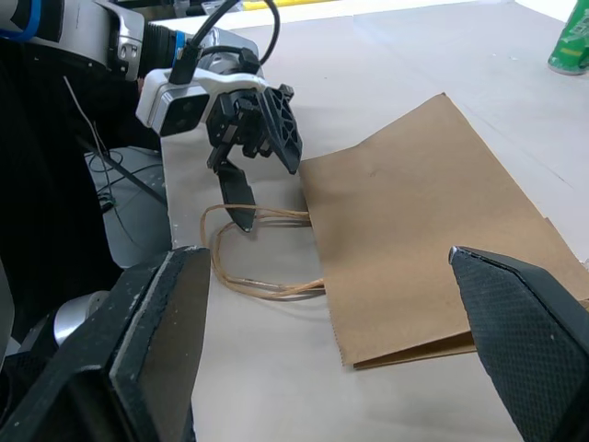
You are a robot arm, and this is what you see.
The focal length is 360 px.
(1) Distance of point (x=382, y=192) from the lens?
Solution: The depth is 293 mm.
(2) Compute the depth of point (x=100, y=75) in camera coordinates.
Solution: It's about 327 mm away.
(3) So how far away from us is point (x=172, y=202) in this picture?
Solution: Around 339 mm.
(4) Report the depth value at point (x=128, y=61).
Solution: Depth: 324 mm.
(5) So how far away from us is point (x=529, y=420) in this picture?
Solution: Point (x=529, y=420) sits about 70 mm away.
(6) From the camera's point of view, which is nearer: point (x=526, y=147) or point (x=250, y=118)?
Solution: Point (x=250, y=118) is the nearer one.
